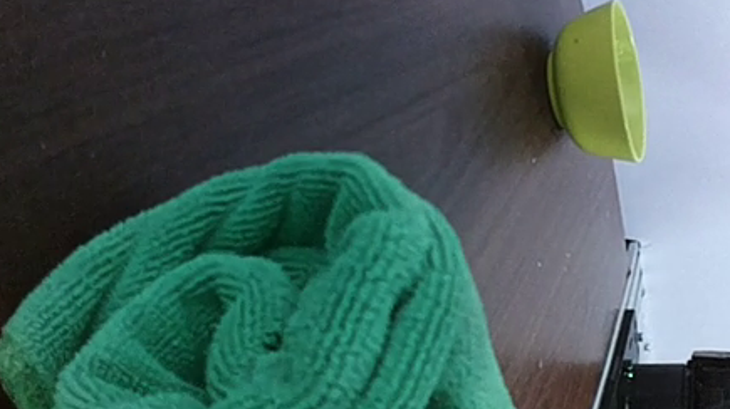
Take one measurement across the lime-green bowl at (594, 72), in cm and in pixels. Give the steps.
True size ~ 9.3 cm
Edges: (585, 15), (605, 156)
Apparent size = sqrt((605 - 585)**2 + (156 - 15)**2) = 142 px
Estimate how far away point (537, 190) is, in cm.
32.7
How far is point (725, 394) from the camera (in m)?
0.407
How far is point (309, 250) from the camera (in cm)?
9.2
